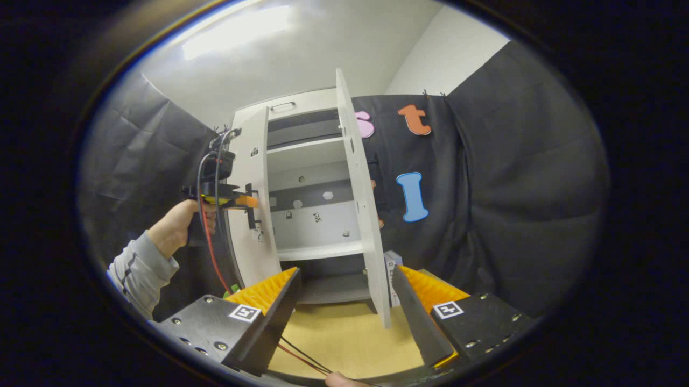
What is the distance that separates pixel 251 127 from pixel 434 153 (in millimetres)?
982

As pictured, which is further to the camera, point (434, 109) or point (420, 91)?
point (420, 91)

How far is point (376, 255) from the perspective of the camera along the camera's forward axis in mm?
299

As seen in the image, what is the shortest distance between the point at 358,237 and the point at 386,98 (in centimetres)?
103.9

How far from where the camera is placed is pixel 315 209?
0.824 m

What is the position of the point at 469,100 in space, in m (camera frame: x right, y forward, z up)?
(0.837, 0.748, 0.748)

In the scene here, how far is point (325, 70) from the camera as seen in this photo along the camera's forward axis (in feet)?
5.090

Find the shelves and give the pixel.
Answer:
(317, 250)

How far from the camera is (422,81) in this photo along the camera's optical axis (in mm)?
1186

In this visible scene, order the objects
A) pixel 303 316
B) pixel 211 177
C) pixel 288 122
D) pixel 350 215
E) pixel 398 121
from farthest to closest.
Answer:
1. pixel 398 121
2. pixel 350 215
3. pixel 288 122
4. pixel 303 316
5. pixel 211 177

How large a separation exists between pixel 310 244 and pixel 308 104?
0.724 metres

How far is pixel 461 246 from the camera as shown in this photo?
88.5cm

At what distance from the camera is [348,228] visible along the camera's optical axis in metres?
0.812

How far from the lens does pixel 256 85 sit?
148.4 cm

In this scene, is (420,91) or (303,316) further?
(420,91)

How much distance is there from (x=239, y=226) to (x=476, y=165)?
4.168 feet

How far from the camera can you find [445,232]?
892 mm

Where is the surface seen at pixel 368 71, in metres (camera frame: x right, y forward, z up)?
(0.289, 1.608, 1.813)
